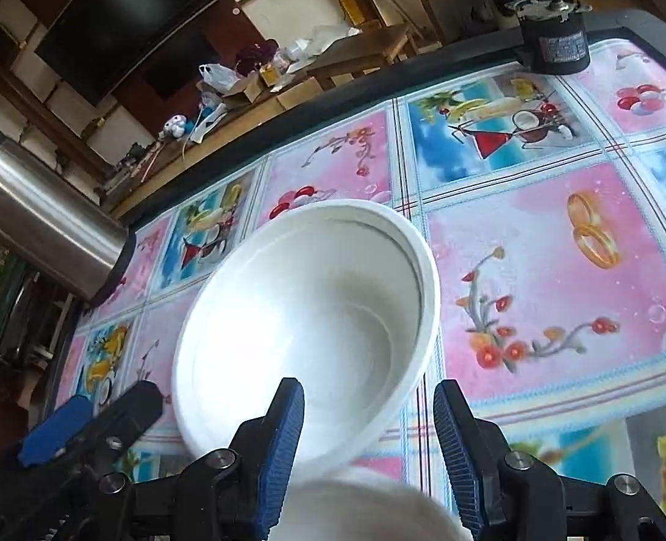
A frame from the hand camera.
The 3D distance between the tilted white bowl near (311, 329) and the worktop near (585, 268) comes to 6 inches.
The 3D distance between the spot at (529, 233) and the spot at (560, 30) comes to 7 inches.
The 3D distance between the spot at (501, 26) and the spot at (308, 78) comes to 38 inches.
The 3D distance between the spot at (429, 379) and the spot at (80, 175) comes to 127 inches.
